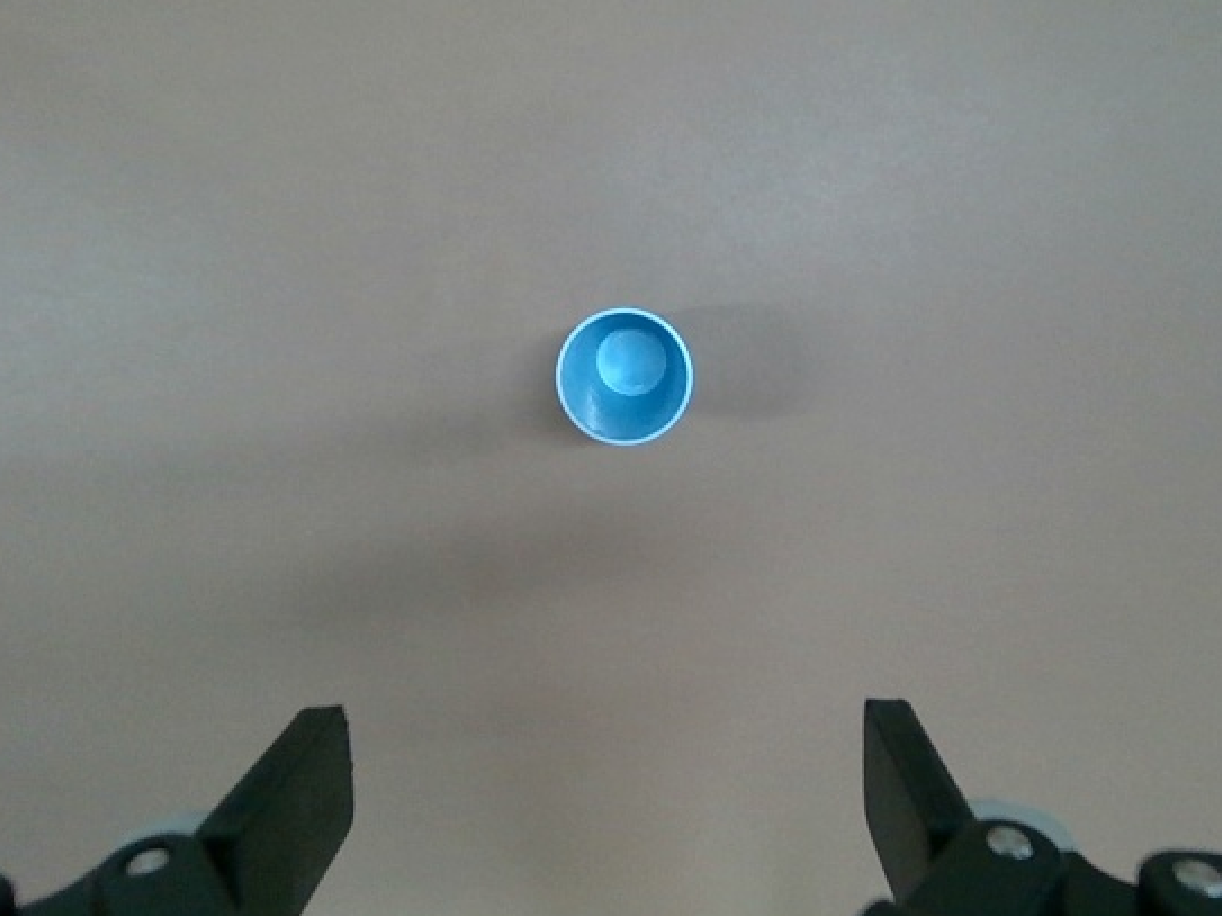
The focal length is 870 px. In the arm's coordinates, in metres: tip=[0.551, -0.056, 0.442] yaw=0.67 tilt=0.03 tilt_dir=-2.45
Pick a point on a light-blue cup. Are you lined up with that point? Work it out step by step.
Light-blue cup: pixel (626, 367)
Where the gripper would land: (662, 423)
Gap right in the picture: about -0.025 m
Gap up in the picture: about 0.030 m
Picture right, in the arm's axes = (cos(yaw), sin(yaw)) = (cos(0.67), sin(0.67)) = (0.784, 0.621)
Picture up, in the arm's axes = (-sin(yaw), cos(yaw)) = (-0.621, 0.784)
Move = gap right * picture right + gap up * picture up = -0.025 * (0.784, 0.621) + 0.030 * (-0.621, 0.784) = (-0.038, 0.008) m
Target = tip + move = (0.551, -0.056) + (-0.038, 0.008) = (0.513, -0.048) m
Distance to move = sqrt((-0.038)^2 + 0.008^2) = 0.039 m
Lined up (within 0.02 m)? 0.039 >= 0.02, so no
